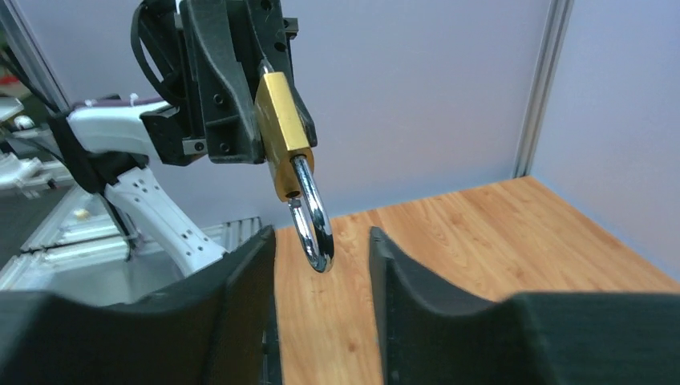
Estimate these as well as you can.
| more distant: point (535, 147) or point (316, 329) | point (535, 147) |
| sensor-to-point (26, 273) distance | 78 cm |
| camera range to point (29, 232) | 92 cm |
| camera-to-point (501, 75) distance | 80 cm |
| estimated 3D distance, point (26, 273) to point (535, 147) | 126 cm |
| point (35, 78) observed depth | 60 cm |
